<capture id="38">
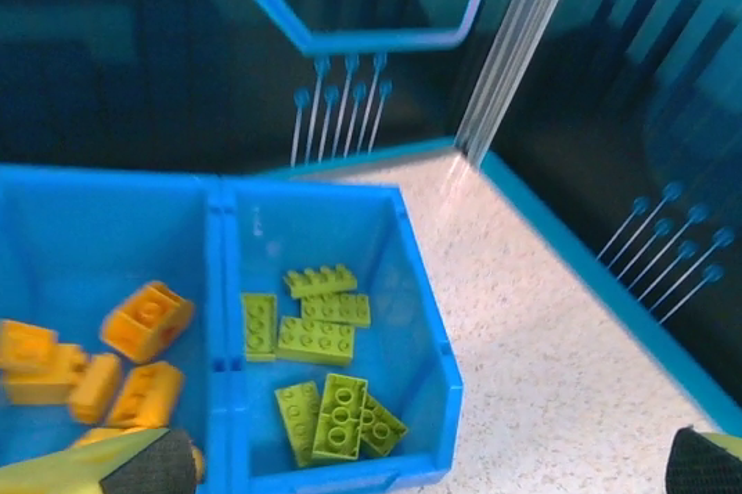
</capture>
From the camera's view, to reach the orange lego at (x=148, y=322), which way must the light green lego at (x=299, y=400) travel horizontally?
left
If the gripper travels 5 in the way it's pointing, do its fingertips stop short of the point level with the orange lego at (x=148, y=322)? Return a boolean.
True
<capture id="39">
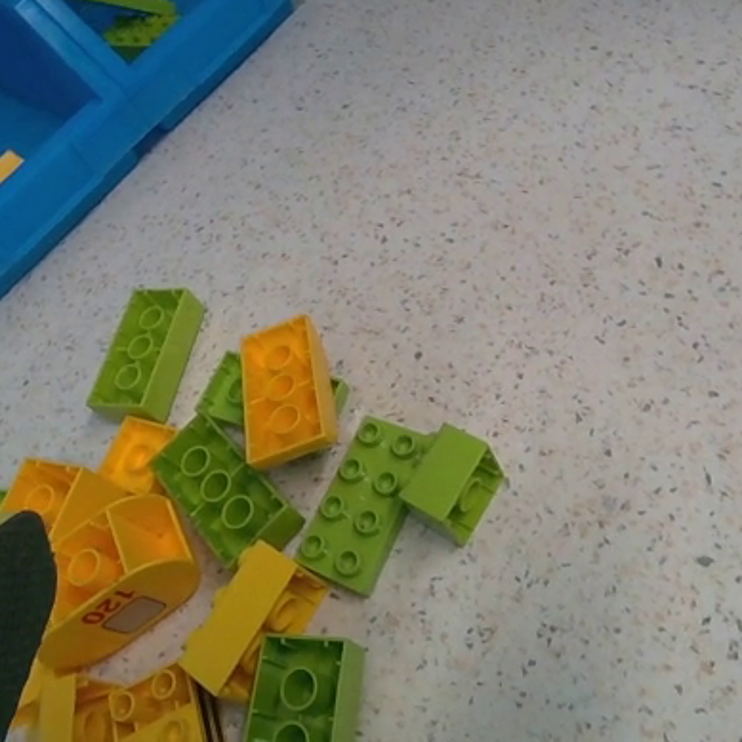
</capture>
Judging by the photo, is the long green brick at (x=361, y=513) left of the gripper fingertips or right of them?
left
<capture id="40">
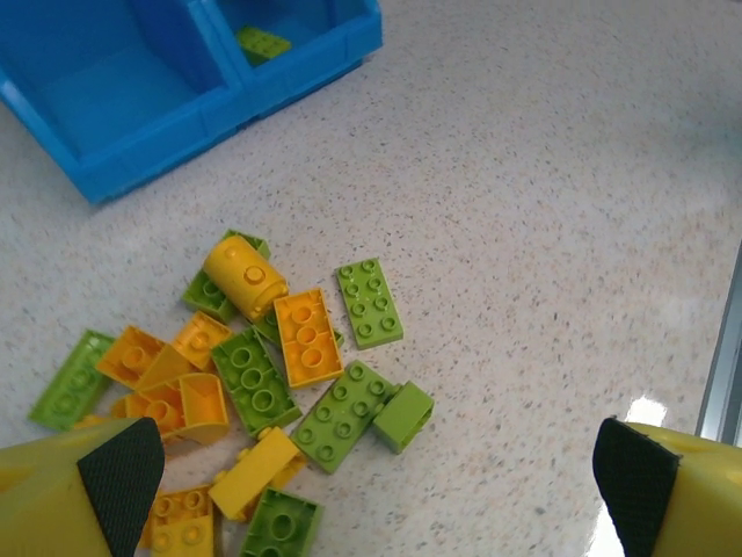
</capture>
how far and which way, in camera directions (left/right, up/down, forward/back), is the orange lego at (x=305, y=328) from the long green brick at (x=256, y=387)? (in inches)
right 1.1, then up 1.4, then forward 0.2
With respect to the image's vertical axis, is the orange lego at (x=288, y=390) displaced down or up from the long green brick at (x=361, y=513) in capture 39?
up
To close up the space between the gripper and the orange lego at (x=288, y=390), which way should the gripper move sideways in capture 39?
left
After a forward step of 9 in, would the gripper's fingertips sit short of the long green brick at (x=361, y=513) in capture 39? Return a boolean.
False
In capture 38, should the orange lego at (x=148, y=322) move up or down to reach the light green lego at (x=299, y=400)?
down
